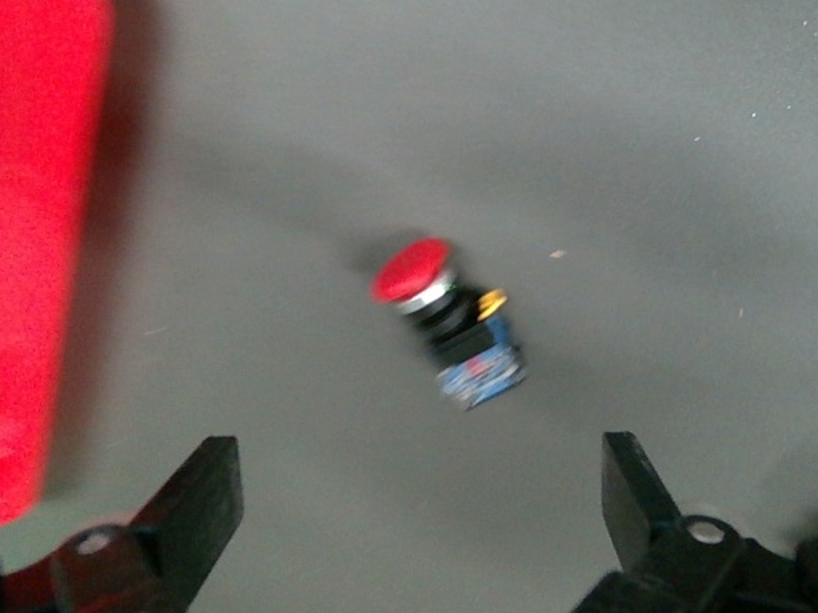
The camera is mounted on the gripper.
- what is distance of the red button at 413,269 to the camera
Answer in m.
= 0.280
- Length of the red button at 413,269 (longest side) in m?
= 0.040
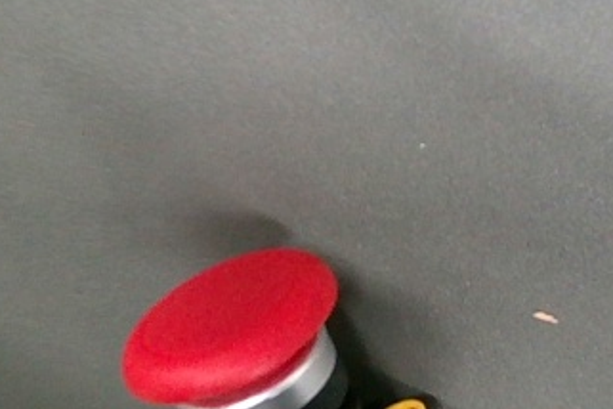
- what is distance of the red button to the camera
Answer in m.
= 0.118
